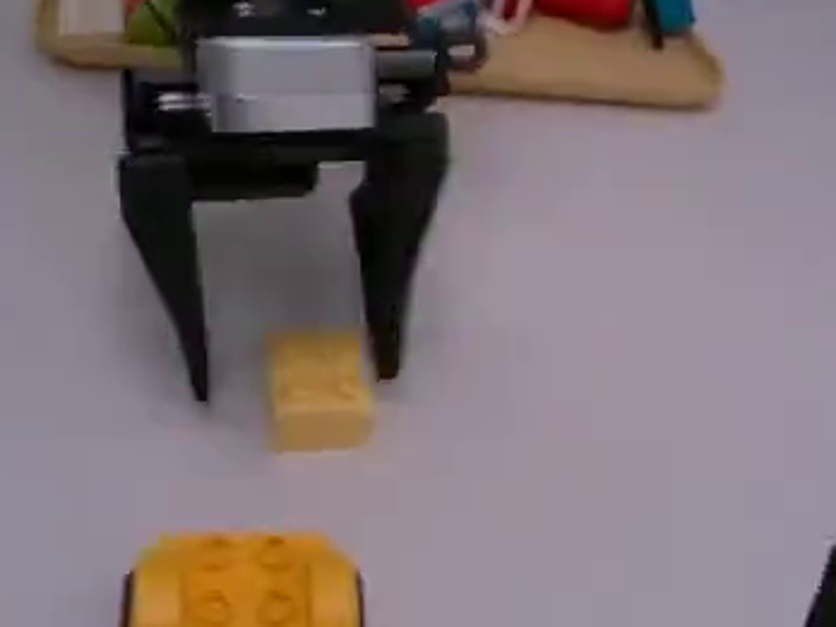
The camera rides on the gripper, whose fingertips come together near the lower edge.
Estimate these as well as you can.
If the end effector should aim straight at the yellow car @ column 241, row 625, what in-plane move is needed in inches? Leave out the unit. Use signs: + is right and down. -1.2, 4.4
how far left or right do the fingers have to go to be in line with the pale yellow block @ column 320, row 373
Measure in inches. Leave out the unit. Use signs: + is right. -0.6
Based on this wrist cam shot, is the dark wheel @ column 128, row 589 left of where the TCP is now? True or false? true
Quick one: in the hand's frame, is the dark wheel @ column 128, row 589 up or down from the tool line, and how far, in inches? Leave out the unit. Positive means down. 4.2
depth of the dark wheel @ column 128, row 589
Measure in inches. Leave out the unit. 9.4
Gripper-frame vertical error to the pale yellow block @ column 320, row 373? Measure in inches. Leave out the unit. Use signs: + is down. 3.8
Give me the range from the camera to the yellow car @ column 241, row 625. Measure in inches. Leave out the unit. 9.3
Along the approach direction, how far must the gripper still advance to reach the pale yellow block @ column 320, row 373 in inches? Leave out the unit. 7.5
